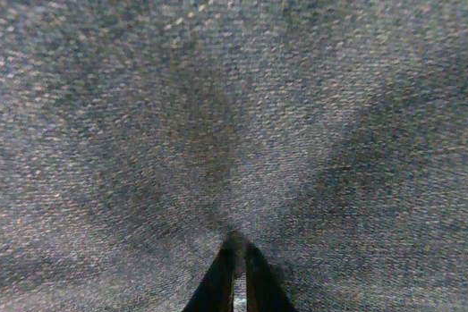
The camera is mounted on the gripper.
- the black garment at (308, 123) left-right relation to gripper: Right
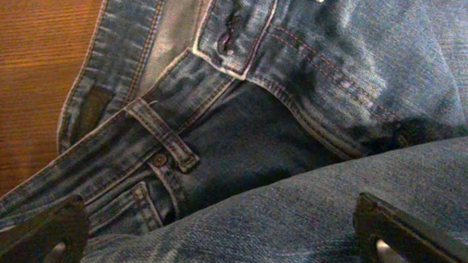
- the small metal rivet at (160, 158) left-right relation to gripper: Left
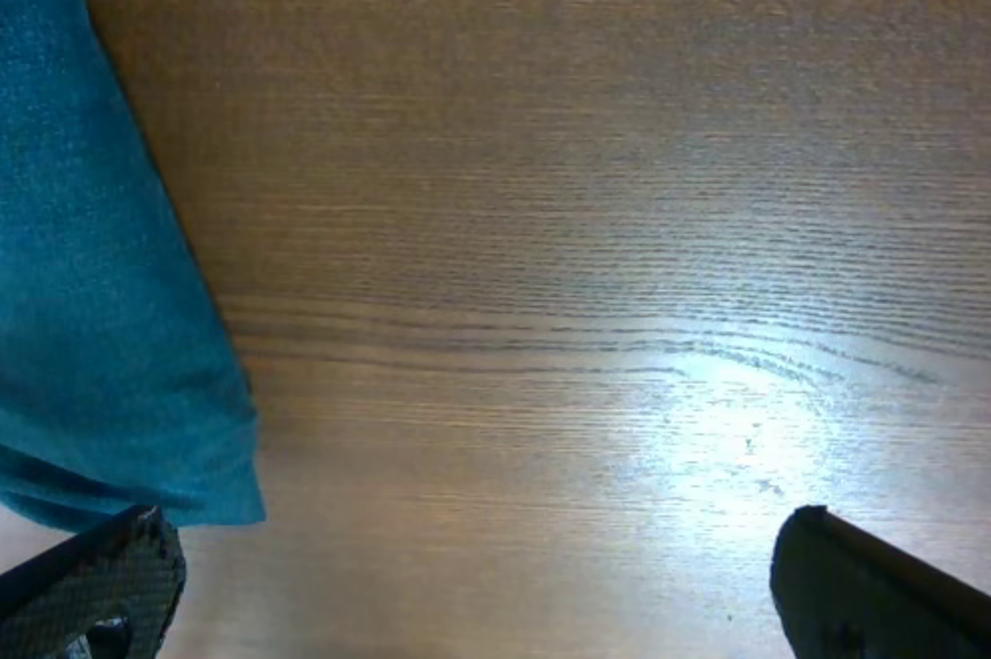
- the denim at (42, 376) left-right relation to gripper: Left
